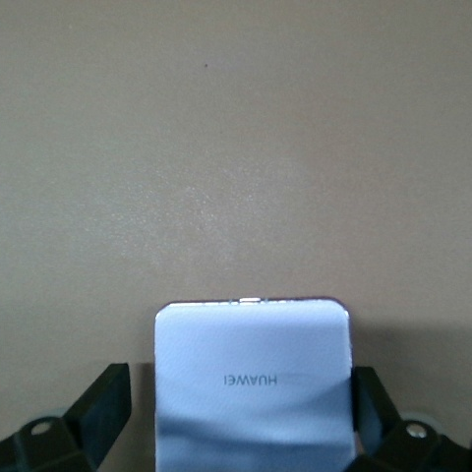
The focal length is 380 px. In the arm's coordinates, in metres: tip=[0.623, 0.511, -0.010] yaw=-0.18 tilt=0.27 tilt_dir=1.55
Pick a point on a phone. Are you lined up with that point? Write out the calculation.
Phone: pixel (254, 371)
Spot straight below the gripper: (245, 376)
Offset right in the image ≈ 0.005 m
Offset up in the image ≈ 0.006 m
Image right, in the arm's axes = (cos(yaw), sin(yaw)) = (cos(-0.18), sin(-0.18)) = (0.984, -0.179)
Image up, in the arm's axes = (-sin(yaw), cos(yaw)) = (0.179, 0.984)
Move = offset right * image right + offset up * image up = 0.005 * (0.984, -0.179) + 0.006 * (0.179, 0.984) = (0.006, 0.005) m
Target = tip + move = (0.623, 0.511) + (0.006, 0.005) = (0.629, 0.516) m
Length of the move = sqrt(0.006^2 + 0.005^2) = 0.008 m
Lined up (within 0.02 m)? 0.008 < 0.02, so yes
